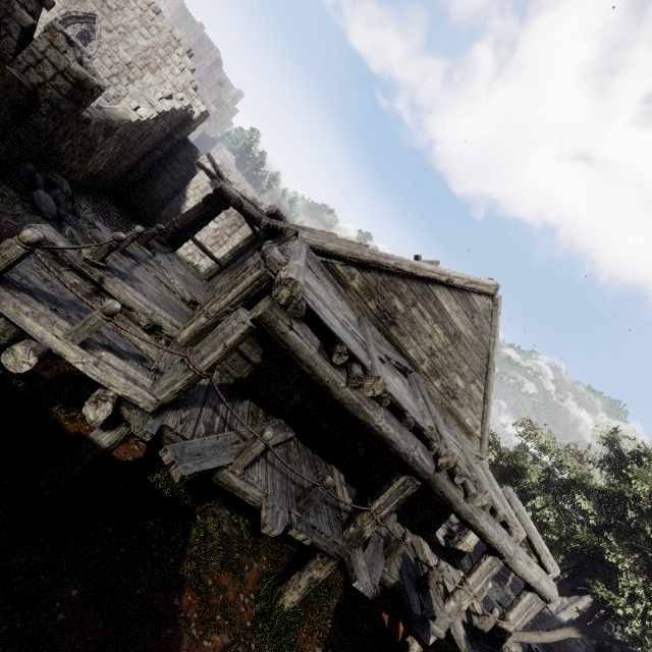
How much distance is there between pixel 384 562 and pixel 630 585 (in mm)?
11235

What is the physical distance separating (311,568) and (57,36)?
15.4 metres

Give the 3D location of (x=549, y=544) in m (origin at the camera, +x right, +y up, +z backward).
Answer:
(9.75, -9.53, -14.22)

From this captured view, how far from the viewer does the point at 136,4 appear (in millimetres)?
17016

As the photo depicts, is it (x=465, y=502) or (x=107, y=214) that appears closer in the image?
(x=465, y=502)

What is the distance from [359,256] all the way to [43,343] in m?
5.56

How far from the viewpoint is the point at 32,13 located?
381 inches

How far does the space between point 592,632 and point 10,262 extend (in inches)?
824

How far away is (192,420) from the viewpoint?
5102mm

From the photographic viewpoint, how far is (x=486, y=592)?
9906mm

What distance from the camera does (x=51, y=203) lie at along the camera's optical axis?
11.3 m

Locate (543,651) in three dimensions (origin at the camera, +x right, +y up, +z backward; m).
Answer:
(12.85, -19.24, -19.27)

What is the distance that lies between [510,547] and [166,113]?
22337 mm

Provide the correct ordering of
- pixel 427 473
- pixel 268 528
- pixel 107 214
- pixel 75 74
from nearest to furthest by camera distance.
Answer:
pixel 268 528
pixel 427 473
pixel 75 74
pixel 107 214

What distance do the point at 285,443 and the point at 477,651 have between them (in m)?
7.25

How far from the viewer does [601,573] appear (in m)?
12.3

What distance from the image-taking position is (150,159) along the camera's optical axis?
746 inches

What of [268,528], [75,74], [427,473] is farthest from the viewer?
[75,74]

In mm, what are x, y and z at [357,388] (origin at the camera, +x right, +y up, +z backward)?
(526, -1061, -5520)

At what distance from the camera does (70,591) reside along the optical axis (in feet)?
13.8

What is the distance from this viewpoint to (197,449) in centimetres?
462

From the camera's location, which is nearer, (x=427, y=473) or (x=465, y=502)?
(x=427, y=473)

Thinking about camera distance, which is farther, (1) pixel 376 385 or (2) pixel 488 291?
(2) pixel 488 291
